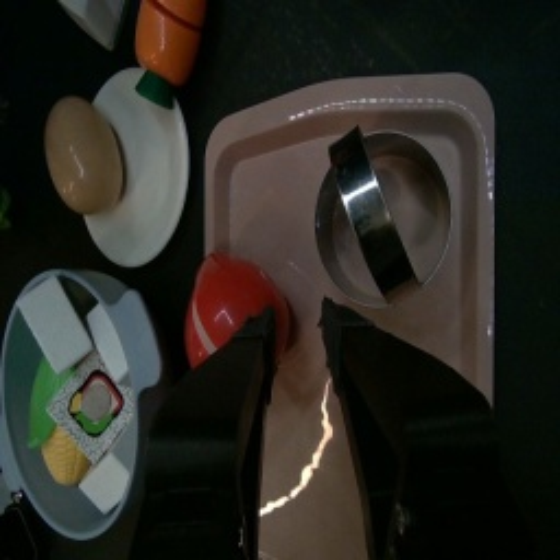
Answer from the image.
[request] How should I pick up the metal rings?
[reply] Grip gently by the thin rim
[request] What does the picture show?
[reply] A dark gripper reaches over a pinkish tray holding a red toy food piece and metal rings, with a brown egg on a white plate, an orange toy carrot and a grey-blue container of toy food to the left.
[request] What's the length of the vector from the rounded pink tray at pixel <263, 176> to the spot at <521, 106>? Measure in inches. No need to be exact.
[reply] 5 in
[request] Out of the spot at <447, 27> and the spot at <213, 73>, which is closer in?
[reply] the spot at <447, 27>
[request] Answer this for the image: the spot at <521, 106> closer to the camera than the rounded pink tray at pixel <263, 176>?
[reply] yes
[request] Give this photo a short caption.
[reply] Gripper above a tray among toy food
